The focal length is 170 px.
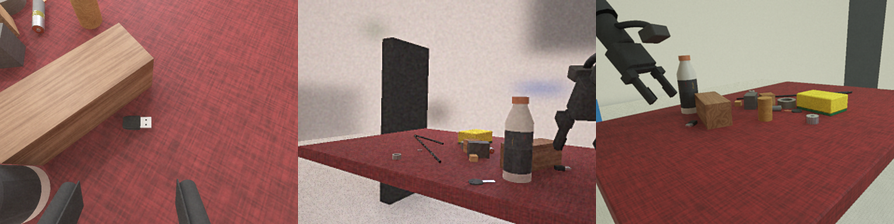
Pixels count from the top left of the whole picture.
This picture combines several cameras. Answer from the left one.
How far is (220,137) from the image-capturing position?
18.5 centimetres

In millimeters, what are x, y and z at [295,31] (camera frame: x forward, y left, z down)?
(236, -207, -113)

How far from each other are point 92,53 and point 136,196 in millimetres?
142

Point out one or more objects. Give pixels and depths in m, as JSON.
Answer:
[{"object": "cylinder", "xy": [86, 10], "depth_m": 0.204}, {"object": "plug", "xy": [136, 123], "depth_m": 0.179}, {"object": "block", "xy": [69, 98], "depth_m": 0.139}, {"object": "battery", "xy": [38, 16], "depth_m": 0.219}]

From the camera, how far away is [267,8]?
9.84 inches

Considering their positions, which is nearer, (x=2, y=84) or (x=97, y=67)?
(x=97, y=67)

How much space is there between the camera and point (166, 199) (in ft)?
0.536

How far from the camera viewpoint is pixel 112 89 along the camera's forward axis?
146mm

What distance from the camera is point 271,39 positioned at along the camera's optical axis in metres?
0.231

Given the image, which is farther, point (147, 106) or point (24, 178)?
point (147, 106)

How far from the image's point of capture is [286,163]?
6.97 inches

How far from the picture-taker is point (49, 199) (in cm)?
16.1

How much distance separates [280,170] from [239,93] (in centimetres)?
9.3

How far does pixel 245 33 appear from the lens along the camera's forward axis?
0.234 metres

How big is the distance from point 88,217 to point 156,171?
0.076 meters

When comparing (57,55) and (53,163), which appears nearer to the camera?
(53,163)

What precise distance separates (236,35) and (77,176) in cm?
26.6

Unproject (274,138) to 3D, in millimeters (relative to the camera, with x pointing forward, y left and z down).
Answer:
(186, -139, 29)
